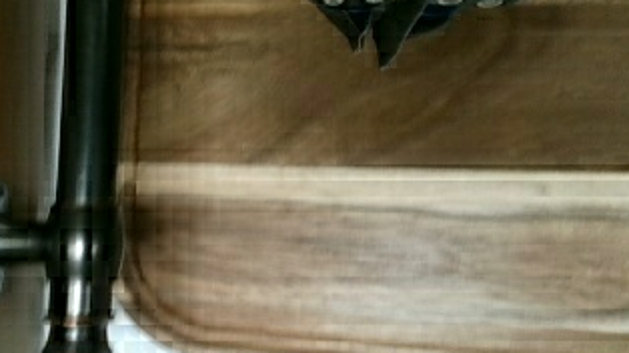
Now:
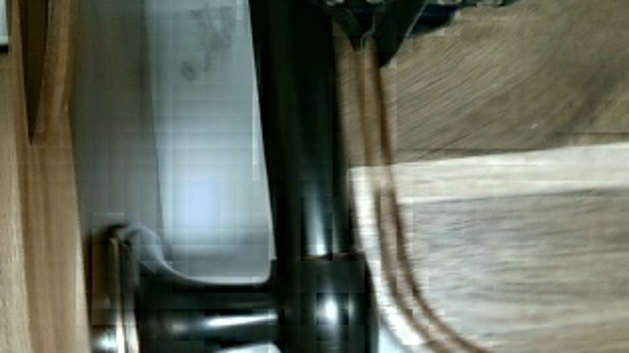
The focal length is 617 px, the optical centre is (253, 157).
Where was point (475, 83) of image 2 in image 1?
[206, 107]
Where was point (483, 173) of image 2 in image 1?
[200, 177]
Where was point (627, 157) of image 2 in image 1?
[309, 179]
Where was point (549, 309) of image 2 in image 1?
[230, 288]
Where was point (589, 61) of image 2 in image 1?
[293, 100]
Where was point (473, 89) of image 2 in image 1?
[204, 112]
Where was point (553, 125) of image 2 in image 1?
[257, 147]
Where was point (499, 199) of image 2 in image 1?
[208, 198]
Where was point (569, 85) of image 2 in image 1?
[275, 117]
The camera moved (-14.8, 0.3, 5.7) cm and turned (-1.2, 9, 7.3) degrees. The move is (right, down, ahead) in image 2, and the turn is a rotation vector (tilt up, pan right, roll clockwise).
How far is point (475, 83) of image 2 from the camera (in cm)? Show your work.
Same point in image 1: (206, 107)
Lens distortion: small
Corrected for the turn = (206, 107) rotated by (1.2, -9, -7.3) degrees = (100, 105)
Shift in x = 100 - 475 = -375 px
Pixels from centre = 100 - 253 = -153 px
Depth = (focal length * move right - pixels from centre * move ahead) / shift = (617 * (-14.8) - (-153) * 5.7) / (-375) = (-9131.6 - (-872.1)) / (-375) = -8259.5 / (-375) = 22.0 cm
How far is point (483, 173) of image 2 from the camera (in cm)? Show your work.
Same point in image 1: (200, 177)
Lens distortion: small
Corrected for the turn = (200, 177) rotated by (1.2, -9, -7.3) degrees = (103, 177)
Shift in x = 103 - 483 = -380 px
Pixels from centre = 103 - 253 = -150 px
Depth = (focal length * move right - pixels from centre * move ahead) / shift = (617 * (-14.8) - (-150) * 5.7) / (-380) = (-9131.6 - (-855)) / (-380) = -8276.6 / (-380) = 21.8 cm
